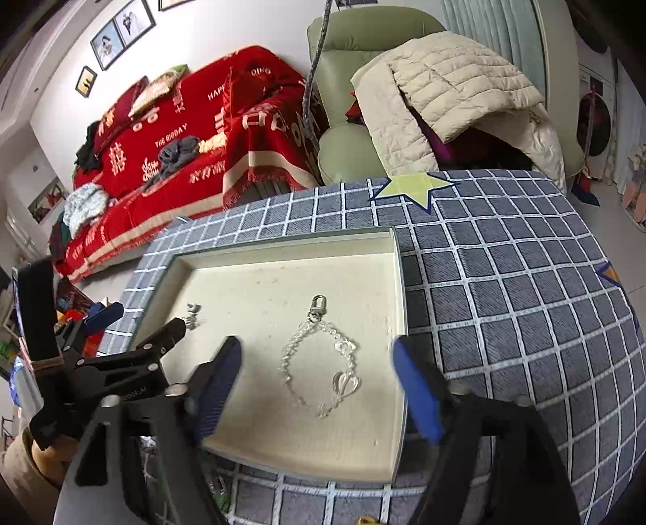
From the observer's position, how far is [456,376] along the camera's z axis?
15.5 cm

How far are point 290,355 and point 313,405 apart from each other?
0.160ft

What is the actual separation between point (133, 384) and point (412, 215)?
314 millimetres

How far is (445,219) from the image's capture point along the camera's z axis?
25.8 centimetres

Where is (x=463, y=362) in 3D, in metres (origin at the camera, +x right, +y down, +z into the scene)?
(0.114, 0.067, 0.160)

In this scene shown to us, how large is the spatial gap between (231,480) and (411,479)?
0.14 meters

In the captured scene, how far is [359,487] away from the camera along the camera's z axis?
0.407 ft

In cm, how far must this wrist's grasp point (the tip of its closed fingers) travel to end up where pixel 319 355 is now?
7.5

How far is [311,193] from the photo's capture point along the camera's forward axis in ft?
1.17

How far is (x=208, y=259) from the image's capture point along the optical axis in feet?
1.00

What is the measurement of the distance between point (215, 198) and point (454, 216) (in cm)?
91.7

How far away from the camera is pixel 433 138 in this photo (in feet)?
1.41

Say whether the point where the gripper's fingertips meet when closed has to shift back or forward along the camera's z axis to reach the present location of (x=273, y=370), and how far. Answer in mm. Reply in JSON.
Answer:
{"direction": "forward", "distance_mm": 71}

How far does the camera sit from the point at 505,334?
0.520 ft

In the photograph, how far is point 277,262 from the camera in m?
0.28

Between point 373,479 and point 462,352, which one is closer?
point 373,479

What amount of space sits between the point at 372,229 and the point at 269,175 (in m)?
0.70

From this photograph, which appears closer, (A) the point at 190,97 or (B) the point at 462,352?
(B) the point at 462,352

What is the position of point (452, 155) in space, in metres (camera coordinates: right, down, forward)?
(0.296, -0.263, 0.436)

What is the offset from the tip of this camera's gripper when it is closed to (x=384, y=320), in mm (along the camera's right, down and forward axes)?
(57, 2, 74)

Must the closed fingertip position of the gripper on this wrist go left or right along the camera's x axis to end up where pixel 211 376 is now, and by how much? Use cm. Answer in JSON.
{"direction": "left", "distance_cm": 4.2}

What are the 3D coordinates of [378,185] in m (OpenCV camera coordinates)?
(0.088, -0.127, 0.327)

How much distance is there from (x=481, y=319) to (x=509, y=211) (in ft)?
0.56

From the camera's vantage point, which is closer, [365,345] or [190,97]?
[365,345]

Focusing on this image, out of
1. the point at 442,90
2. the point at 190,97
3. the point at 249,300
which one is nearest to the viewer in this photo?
the point at 249,300

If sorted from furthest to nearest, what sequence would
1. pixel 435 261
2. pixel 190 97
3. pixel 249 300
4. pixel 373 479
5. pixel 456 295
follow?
pixel 190 97, pixel 249 300, pixel 435 261, pixel 456 295, pixel 373 479

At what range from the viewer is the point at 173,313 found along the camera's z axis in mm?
279
